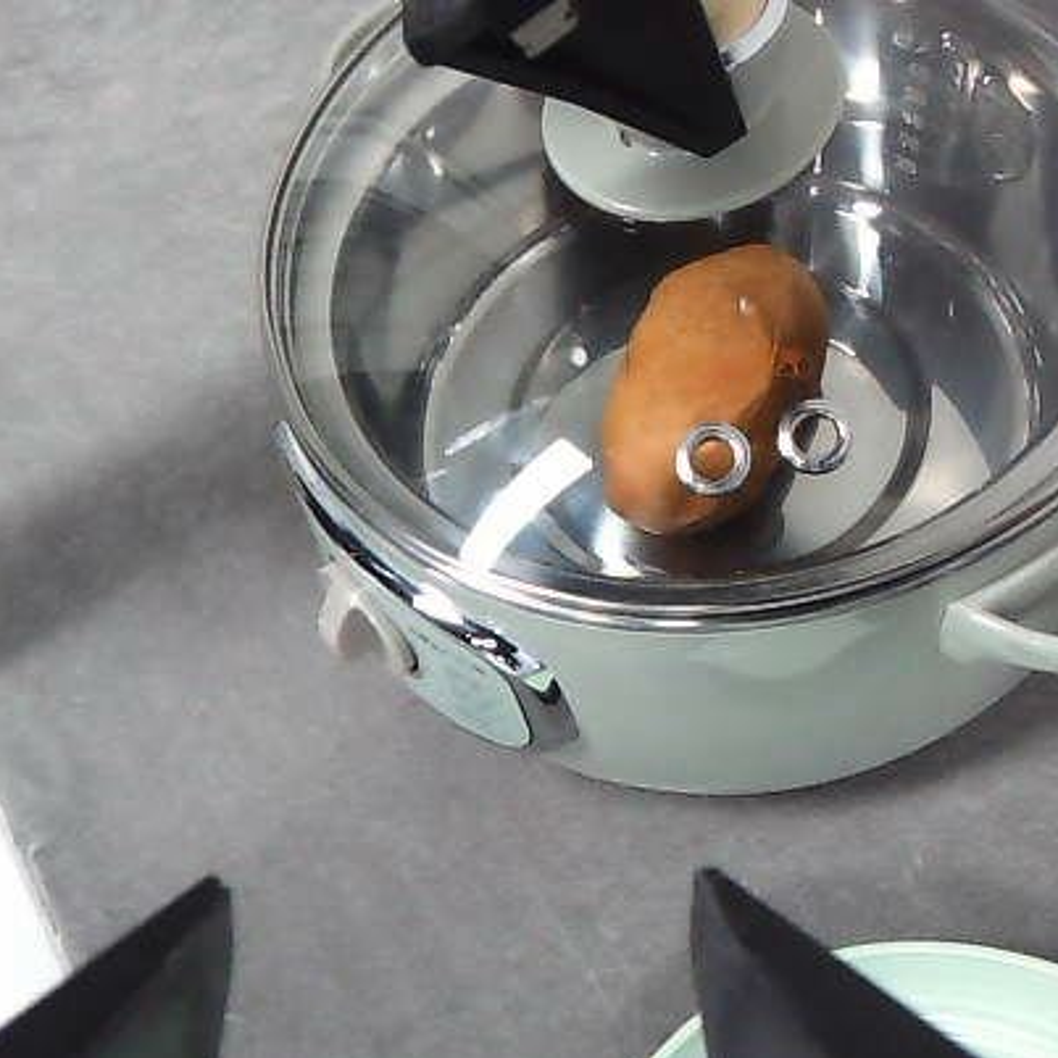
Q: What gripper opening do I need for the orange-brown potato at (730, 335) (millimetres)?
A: A gripper closing on the orange-brown potato at (730, 335) needs an opening of about 47mm.
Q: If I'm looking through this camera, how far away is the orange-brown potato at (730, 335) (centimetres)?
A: The camera is separated from the orange-brown potato at (730, 335) by 33.1cm.
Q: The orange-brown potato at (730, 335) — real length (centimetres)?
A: The object referred to as the orange-brown potato at (730, 335) is roughly 8.9cm long.
